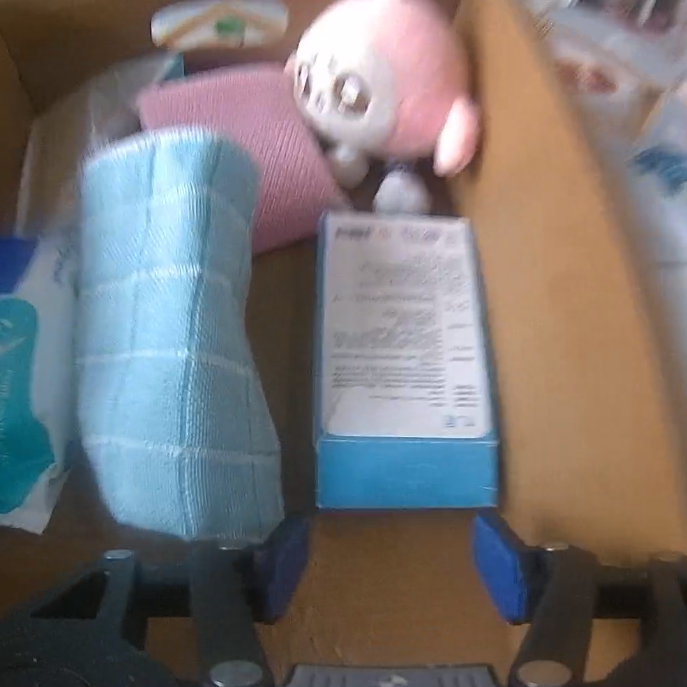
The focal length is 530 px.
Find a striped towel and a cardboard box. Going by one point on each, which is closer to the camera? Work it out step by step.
Striped towel: at (178, 436), depth ≈ 13.2 cm
Cardboard box: at (404, 433), depth ≈ 19.8 cm
Compare the depths: 13.2 < 19.8
Closer: striped towel
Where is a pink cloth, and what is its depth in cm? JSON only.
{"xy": [287, 144], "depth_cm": 21.7}
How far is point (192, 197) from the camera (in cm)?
14.4
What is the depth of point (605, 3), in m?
1.31
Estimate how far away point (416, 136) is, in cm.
21.2
